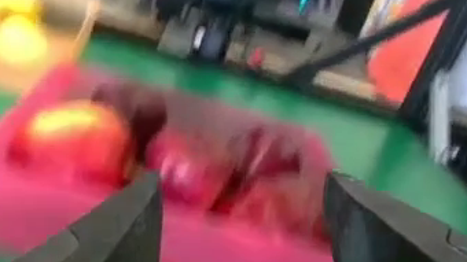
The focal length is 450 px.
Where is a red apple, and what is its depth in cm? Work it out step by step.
Location: (73, 143)
Endpoints: (18, 132), (132, 148)
Apparent size = sqrt((132 - 18)^2 + (148 - 132)^2) = 115 px
Real size: about 7.8 cm
Depth = focal length * real size / apparent size = 450 * 7.8 / 115 = 30.5 cm
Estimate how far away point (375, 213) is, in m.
0.081
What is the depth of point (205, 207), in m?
0.318
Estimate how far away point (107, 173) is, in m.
0.299
